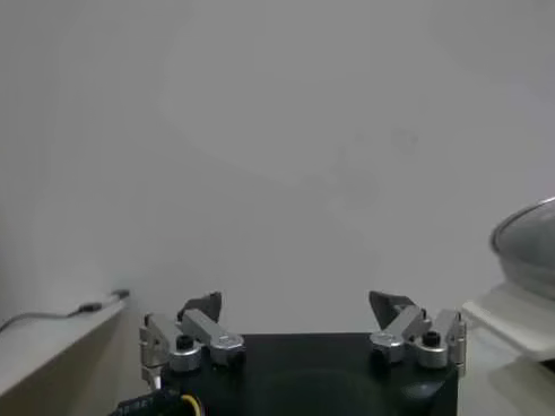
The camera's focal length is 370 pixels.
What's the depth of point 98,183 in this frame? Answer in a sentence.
The depth of point 98,183 is 0.640 m.

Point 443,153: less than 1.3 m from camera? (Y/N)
Y

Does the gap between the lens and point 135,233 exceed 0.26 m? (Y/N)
Y

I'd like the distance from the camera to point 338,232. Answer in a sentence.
Point 338,232 appears at a camera distance of 0.608 m.

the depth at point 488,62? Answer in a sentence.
From the viewpoint of this photo, point 488,62 is 0.558 m away.

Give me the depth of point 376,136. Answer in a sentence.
The distance between the lens and point 376,136 is 0.585 m.

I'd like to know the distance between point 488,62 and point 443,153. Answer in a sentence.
Going straight from point 488,62 to point 443,153 covers 0.148 m.

